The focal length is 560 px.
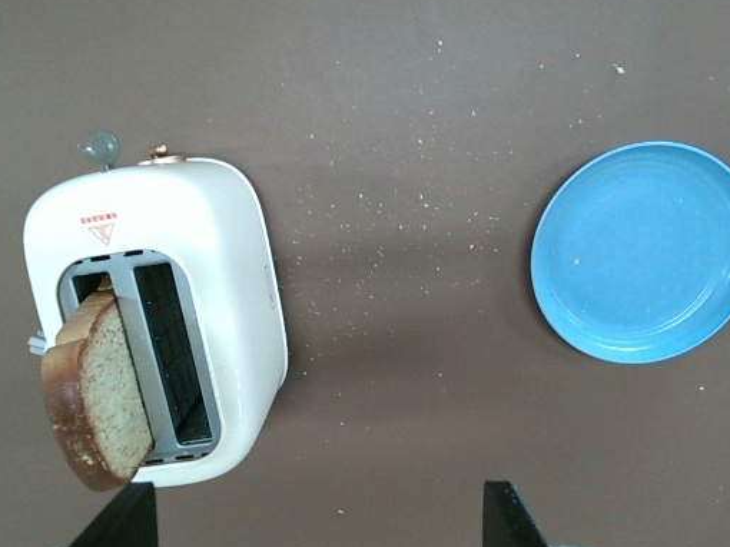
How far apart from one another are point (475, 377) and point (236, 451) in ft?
0.830

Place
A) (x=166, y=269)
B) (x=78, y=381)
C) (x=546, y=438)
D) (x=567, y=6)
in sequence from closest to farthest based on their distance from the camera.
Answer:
1. (x=78, y=381)
2. (x=166, y=269)
3. (x=567, y=6)
4. (x=546, y=438)

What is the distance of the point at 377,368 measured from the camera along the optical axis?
0.534 meters

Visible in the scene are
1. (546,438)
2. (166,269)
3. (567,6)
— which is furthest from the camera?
(546,438)

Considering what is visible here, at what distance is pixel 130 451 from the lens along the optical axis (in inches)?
13.36

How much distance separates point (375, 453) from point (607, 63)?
416 millimetres

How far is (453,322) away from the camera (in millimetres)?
524

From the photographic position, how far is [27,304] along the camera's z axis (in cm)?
52.1

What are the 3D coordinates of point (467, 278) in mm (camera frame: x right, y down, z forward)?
(94, 5, 514)

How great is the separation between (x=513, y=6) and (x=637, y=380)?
36.2 cm

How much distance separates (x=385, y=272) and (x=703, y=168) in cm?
28.5

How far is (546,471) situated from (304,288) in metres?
0.306

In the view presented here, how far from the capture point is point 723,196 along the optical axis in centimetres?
48.1

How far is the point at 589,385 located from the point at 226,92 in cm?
43.2

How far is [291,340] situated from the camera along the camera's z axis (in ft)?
1.731

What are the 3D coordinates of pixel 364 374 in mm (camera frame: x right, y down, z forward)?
(-1, 98, 535)

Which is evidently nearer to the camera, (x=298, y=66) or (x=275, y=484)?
(x=298, y=66)

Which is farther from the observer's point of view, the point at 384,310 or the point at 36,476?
the point at 36,476

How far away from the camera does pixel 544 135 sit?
48.6 cm

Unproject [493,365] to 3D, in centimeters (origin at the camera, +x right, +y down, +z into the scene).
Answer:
(12.3, 8.9, 53.3)

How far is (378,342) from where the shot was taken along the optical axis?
0.528m

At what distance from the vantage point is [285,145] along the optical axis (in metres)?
0.488

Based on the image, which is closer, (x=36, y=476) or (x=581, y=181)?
(x=581, y=181)
